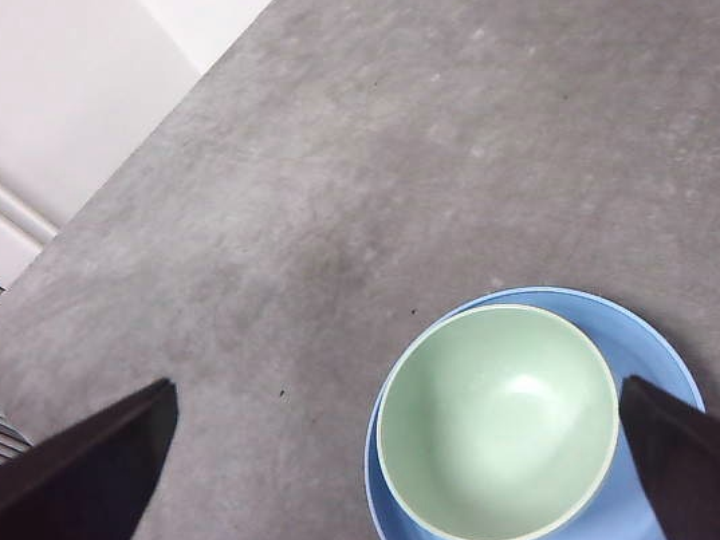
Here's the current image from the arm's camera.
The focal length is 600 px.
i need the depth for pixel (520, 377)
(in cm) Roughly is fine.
Approximately 39 cm.

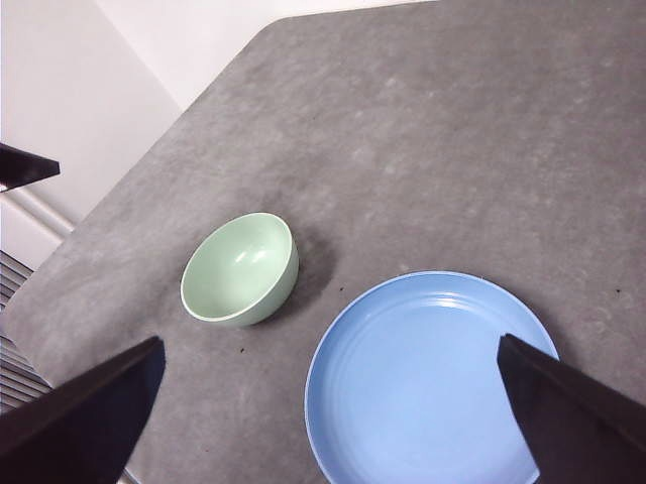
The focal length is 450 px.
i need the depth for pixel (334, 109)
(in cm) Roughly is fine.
Approximately 68 cm.

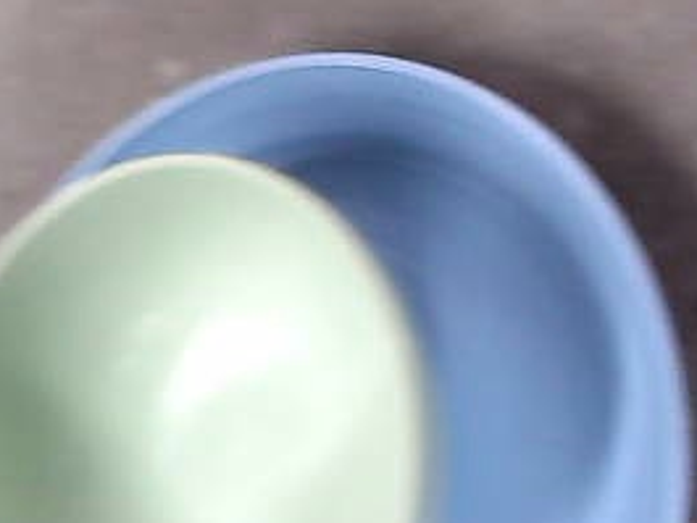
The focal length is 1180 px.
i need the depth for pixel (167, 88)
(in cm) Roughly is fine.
Approximately 35 cm.

